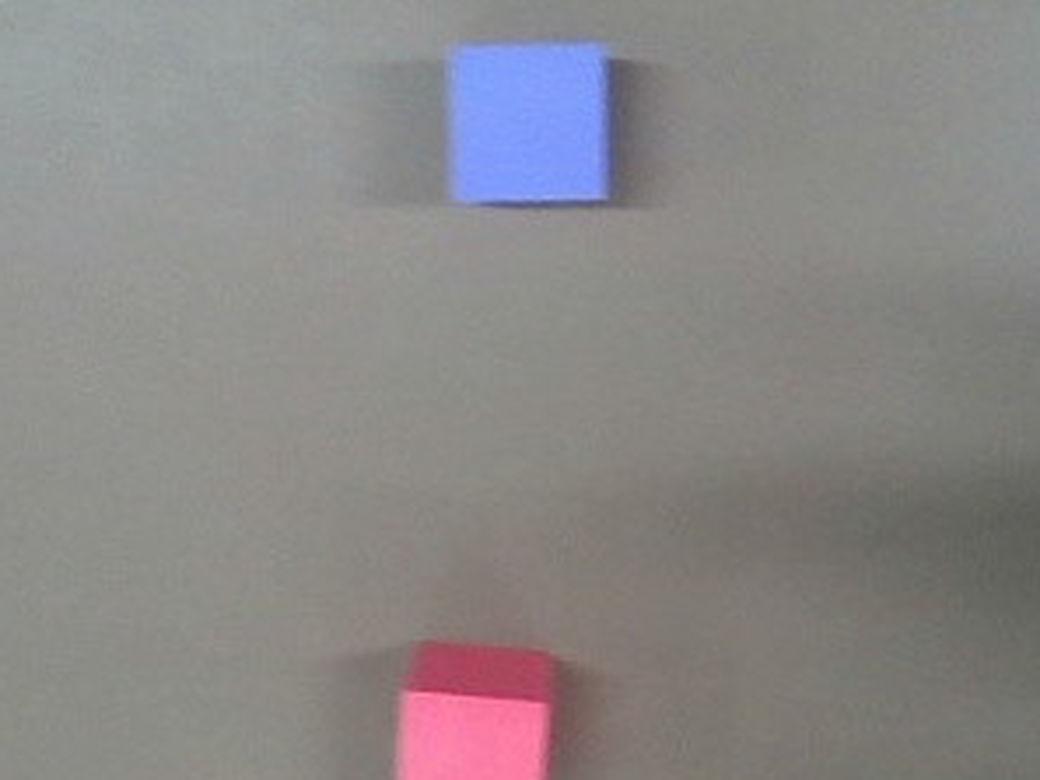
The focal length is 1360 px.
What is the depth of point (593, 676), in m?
0.632
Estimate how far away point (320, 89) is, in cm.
58.9
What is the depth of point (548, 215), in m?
0.596
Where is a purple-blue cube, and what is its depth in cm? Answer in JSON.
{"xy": [527, 96], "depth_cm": 53.0}
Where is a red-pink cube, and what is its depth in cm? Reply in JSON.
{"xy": [477, 701], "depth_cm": 57.5}
